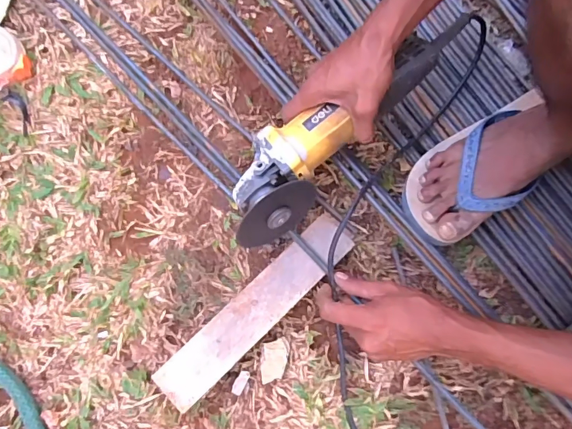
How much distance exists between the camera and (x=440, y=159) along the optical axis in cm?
54.9

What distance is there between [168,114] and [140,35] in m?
0.128

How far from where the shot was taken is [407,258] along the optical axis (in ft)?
1.854

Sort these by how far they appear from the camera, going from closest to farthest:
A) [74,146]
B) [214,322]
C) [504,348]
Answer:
[504,348] → [214,322] → [74,146]

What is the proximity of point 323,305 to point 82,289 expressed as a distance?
30.9 cm

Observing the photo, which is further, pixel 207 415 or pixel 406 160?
pixel 406 160

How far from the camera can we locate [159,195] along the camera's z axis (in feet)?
1.896

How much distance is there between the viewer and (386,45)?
424 millimetres

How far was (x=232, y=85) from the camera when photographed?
0.598m

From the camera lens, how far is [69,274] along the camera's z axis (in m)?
0.555

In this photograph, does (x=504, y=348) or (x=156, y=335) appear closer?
(x=504, y=348)

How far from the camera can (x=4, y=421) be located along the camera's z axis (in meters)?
0.538

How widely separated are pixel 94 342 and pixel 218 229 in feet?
0.692

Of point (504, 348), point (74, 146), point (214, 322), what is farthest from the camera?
point (74, 146)

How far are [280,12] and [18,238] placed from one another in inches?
18.85

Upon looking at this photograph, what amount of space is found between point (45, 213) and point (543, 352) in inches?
23.19

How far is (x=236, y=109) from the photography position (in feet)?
1.944

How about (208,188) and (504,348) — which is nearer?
(504,348)

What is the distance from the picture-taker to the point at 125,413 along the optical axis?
532mm

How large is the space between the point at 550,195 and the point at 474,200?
118 mm

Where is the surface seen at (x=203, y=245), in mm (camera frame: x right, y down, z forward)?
(-107, 40, 566)

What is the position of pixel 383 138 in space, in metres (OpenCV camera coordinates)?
(0.132, -0.103, 0.597)

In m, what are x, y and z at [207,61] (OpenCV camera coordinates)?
(-0.109, -0.213, 0.610)
